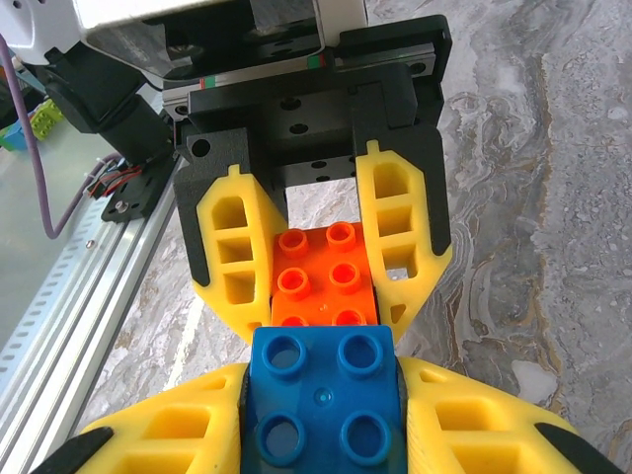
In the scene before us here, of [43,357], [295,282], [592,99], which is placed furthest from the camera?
[43,357]

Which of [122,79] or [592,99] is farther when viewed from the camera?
[122,79]

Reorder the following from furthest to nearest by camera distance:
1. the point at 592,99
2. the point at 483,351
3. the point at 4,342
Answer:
the point at 4,342
the point at 592,99
the point at 483,351

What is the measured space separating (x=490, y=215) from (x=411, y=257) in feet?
0.442

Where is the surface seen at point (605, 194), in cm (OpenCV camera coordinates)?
(15.9, -2.4, 21.1)

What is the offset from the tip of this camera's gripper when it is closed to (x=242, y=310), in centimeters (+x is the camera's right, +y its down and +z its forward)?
(-2.5, -1.2, 2.9)

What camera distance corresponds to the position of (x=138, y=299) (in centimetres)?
32.6

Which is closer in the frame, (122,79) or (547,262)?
(547,262)

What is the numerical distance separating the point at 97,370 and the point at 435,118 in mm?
304

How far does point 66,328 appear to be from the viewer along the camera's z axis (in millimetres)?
346

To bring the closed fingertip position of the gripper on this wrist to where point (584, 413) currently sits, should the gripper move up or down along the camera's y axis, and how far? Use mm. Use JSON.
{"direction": "down", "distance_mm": 38}

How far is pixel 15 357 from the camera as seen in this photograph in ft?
1.147

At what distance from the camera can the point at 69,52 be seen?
335 millimetres

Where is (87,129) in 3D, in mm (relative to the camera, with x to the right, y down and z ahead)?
(-235, -110, 391)

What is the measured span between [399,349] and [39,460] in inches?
10.30

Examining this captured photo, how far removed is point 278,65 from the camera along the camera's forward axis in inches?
4.74

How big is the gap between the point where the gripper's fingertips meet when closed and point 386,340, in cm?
2.1

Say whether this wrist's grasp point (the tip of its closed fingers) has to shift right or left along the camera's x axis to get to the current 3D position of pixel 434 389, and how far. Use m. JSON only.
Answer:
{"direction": "right", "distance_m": 0.022}

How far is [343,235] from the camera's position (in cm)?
13.0

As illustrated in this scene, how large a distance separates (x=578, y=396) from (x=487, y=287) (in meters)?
0.063

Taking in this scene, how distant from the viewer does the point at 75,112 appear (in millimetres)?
368

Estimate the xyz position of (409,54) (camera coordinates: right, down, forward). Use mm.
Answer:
(29, -58, 122)

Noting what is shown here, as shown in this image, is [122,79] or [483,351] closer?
[483,351]

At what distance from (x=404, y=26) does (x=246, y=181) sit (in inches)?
2.71

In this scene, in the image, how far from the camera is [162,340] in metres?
0.286

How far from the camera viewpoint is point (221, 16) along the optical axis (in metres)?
0.083

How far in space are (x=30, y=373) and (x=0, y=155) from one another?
0.650 metres
